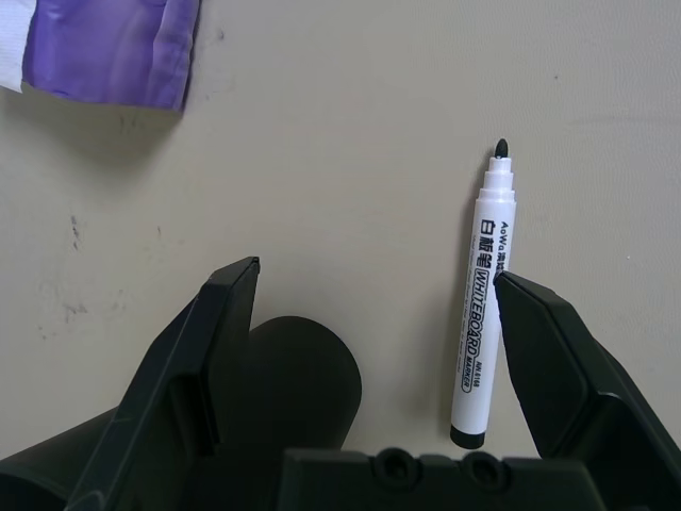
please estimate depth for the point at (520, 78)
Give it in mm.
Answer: 145 mm.
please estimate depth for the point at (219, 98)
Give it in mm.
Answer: 186 mm.
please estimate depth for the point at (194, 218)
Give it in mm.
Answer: 205 mm.
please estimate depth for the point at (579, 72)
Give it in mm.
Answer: 139 mm.
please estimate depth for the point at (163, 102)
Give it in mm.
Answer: 167 mm.
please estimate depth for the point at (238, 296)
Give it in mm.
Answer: 108 mm.
